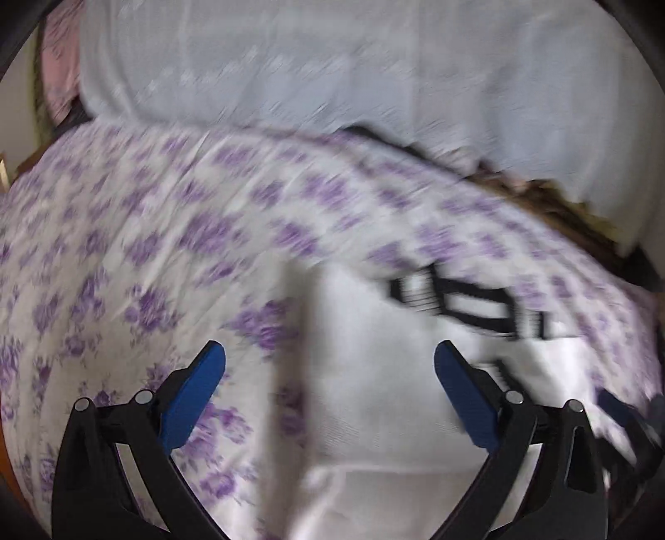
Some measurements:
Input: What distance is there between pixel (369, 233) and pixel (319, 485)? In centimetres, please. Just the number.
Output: 24.8
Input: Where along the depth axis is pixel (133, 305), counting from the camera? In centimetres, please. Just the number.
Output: 16.2
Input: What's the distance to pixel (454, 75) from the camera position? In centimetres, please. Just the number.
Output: 32.9
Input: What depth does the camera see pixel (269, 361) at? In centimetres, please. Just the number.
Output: 16.3
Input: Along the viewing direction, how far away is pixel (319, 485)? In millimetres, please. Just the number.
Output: 112
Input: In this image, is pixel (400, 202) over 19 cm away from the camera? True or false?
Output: true
